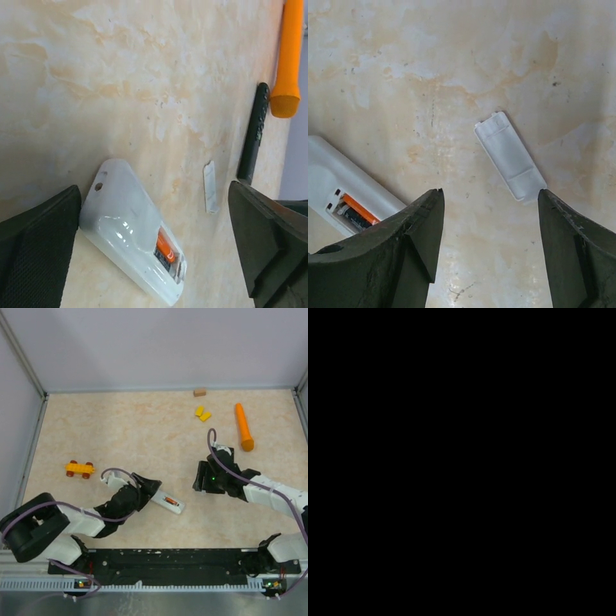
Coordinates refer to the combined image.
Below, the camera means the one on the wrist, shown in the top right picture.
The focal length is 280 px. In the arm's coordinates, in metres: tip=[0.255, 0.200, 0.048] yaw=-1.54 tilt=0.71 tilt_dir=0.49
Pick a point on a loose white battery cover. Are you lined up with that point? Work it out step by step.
Loose white battery cover: pixel (510, 158)
Going straight down, the gripper lands at: (508, 175)
Error right in the image ≈ 0.000 m
Error up in the image ≈ 0.012 m
Image right, in the arm's axes = (cos(yaw), sin(yaw)) = (cos(-1.54), sin(-1.54)) = (0.031, -1.000)
Image up, in the arm's axes = (-sin(yaw), cos(yaw)) = (1.000, 0.031)
Move = error right * image right + error up * image up = 0.000 * (0.031, -1.000) + 0.012 * (1.000, 0.031) = (0.012, 0.000) m
New position = tip + move = (0.255, 0.200) + (0.012, 0.000) = (0.267, 0.200) m
Distance to move = sqrt(0.012^2 + 0.000^2) = 0.012 m
Lined up (within 0.02 m)? 0.012 < 0.02, so yes
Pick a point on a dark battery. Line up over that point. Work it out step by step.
Dark battery: pixel (354, 220)
Going straight down, the gripper lands at: (508, 175)
Error right in the image ≈ -0.120 m
Error up in the image ≈ -0.047 m
Image right, in the arm's axes = (cos(yaw), sin(yaw)) = (cos(-1.54), sin(-1.54)) = (0.031, -1.000)
Image up, in the arm's axes = (-sin(yaw), cos(yaw)) = (1.000, 0.031)
Move = error right * image right + error up * image up = -0.120 * (0.031, -1.000) + (-0.047) * (1.000, 0.031) = (-0.051, 0.119) m
New position = tip + move = (0.255, 0.200) + (-0.051, 0.119) = (0.204, 0.319) m
Distance to move = sqrt((-0.051)^2 + 0.119^2) = 0.129 m
Lined up before the move (within 0.02 m)? 0.129 >= 0.02, so no
